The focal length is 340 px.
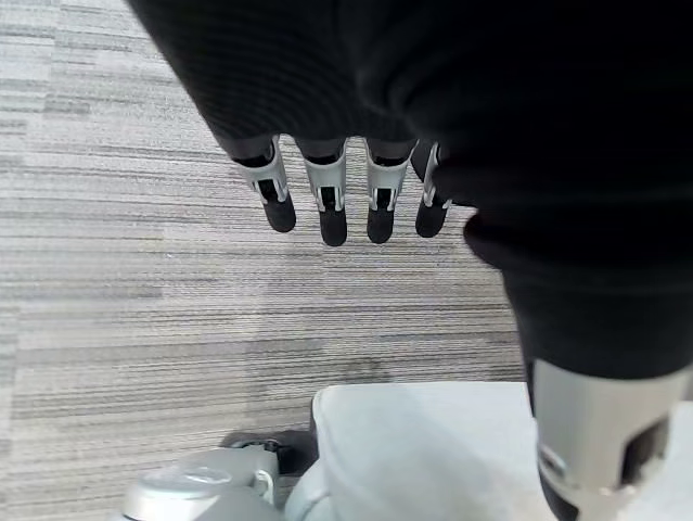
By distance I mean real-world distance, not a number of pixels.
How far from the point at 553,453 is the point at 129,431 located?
2.058 feet

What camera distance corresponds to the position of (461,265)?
0.66m

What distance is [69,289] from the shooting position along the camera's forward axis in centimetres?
54.6

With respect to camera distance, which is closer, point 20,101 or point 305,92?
point 305,92

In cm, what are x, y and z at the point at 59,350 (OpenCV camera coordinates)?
(-44.4, 13.9, 52.8)

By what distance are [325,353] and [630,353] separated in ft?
1.81

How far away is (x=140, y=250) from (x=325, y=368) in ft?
1.20

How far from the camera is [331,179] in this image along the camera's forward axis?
0.16 metres

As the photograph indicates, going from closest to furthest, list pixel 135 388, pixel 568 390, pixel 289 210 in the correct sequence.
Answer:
pixel 568 390, pixel 289 210, pixel 135 388

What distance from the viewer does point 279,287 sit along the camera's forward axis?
23.35 inches

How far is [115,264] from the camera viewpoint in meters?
0.56

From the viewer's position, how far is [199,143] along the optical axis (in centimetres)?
62.3

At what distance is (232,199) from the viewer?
0.61m

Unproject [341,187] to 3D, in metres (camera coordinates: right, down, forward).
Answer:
(-0.003, -0.037, 0.173)

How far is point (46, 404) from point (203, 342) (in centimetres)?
23.9

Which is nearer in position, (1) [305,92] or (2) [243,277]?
(1) [305,92]

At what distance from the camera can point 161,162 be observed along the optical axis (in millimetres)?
606
